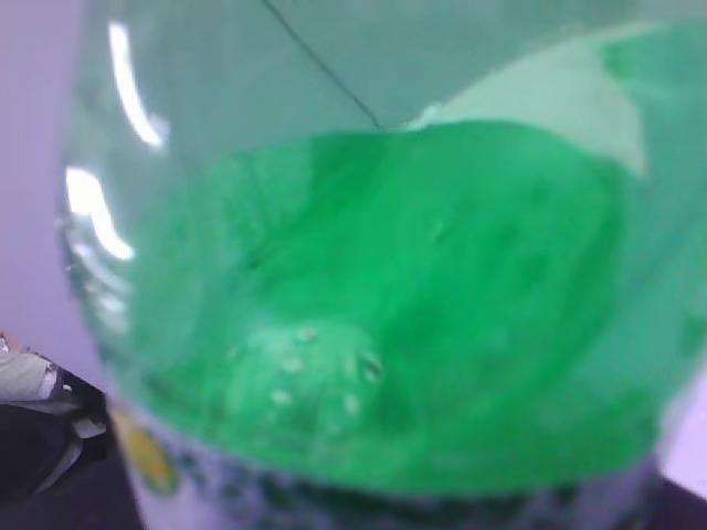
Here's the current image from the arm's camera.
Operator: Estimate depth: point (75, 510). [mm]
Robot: 63
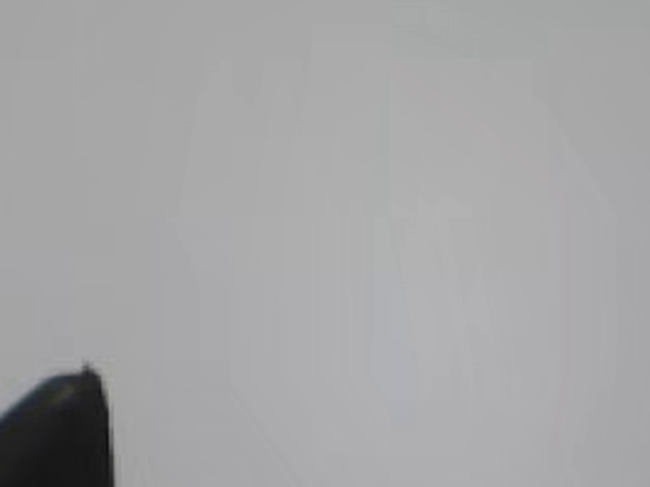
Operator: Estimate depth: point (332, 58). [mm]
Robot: 371
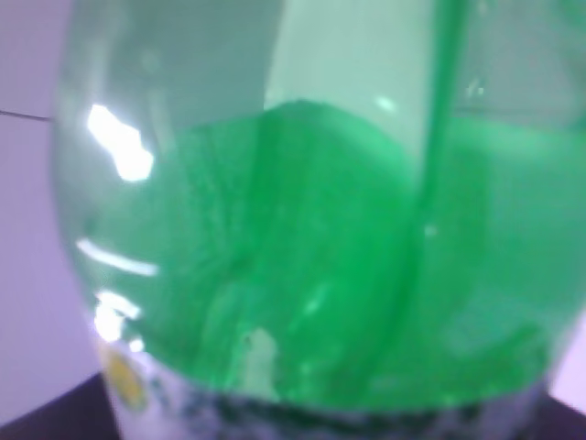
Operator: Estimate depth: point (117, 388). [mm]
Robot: 75
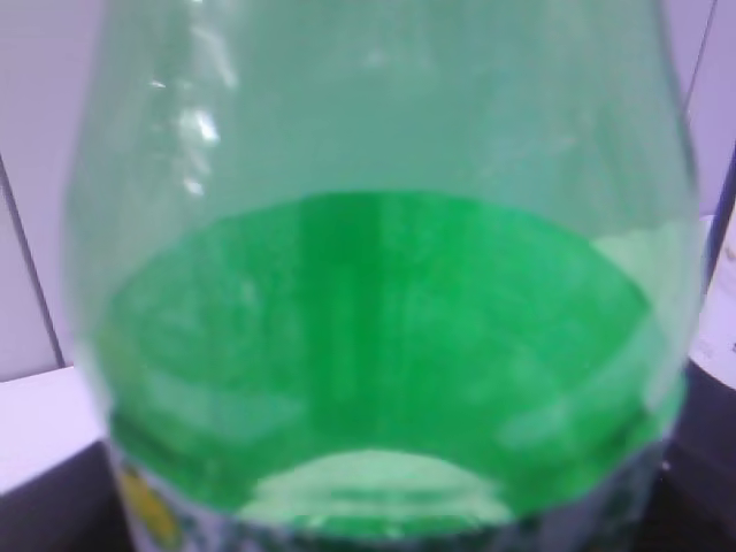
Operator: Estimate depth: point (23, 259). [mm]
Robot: 247
